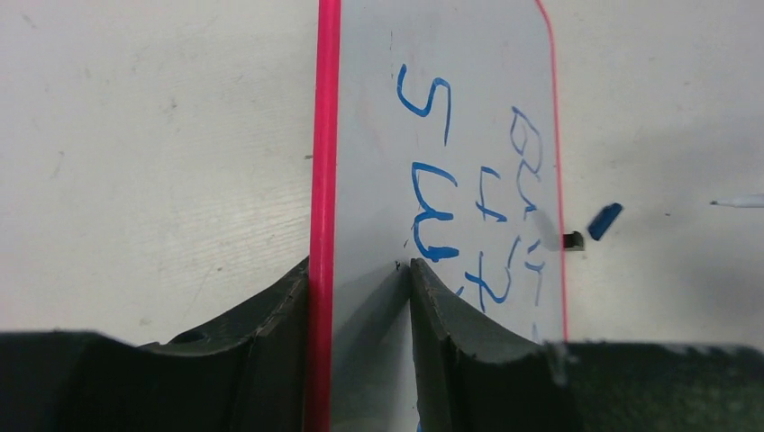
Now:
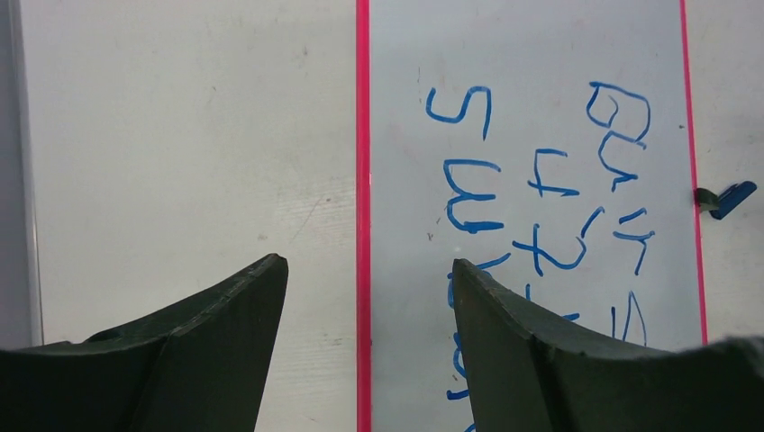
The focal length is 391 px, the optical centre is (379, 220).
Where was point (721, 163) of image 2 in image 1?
[594, 187]
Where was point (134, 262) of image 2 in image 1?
out of view
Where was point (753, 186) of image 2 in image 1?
[619, 207]
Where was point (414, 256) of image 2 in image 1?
hidden
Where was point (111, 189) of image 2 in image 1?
out of view
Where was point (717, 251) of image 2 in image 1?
[600, 268]
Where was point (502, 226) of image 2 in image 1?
moved
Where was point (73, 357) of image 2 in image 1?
on the gripper
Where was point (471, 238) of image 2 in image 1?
hidden
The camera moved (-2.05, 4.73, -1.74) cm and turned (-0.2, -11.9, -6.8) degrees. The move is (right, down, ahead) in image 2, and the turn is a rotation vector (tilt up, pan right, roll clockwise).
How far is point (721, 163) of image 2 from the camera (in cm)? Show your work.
Same point in image 1: (594, 187)
Lens distortion: small
Corrected for the turn = (594, 187) rotated by (0.2, 11.9, 6.8) degrees = (718, 215)
Parallax in y = 215 − 163 = 52 px
Pixels from centre = 215 − 220 = -5 px
Depth = (focal length × move down − pixels from centre × move ahead) / parallax = (391 × 4.73 − (-5) × (-1.74)) / 52 = (1849.43 − 8.7) / 52 = 1840.73 / 52 = 35.4 cm
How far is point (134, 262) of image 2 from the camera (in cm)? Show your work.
Same point in image 1: out of view, so can't triangulate
Estimated depth ≈ 37.6 cm
